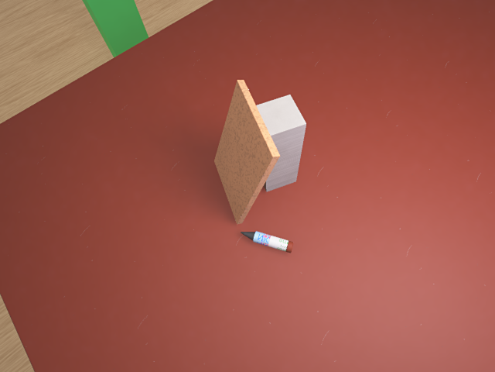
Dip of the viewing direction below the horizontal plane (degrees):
64
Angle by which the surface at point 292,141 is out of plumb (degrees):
0
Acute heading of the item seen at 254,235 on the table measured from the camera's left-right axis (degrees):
18
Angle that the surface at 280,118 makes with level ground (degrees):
0
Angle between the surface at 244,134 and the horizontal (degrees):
71
